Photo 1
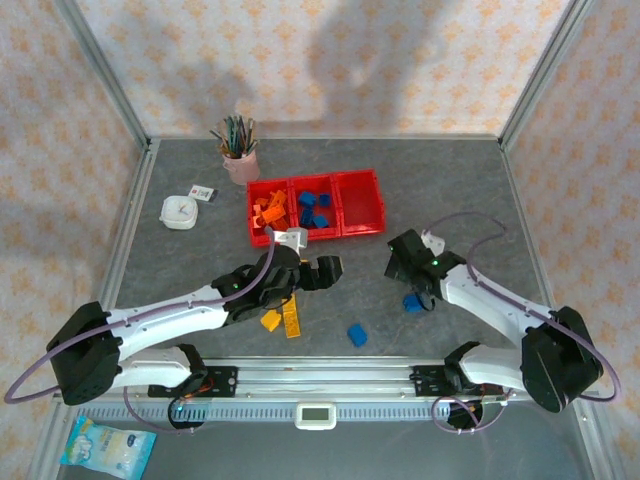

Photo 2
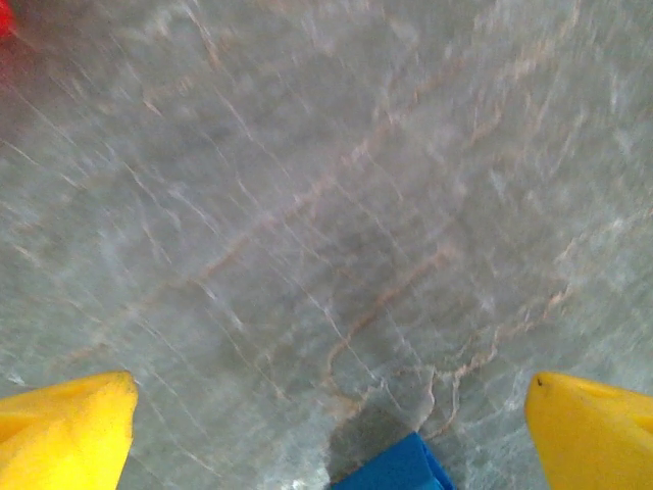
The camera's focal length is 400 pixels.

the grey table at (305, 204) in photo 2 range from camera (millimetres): 149
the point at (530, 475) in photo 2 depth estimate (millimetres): 141
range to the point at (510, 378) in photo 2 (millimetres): 143
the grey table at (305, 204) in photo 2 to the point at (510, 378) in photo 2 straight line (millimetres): 98
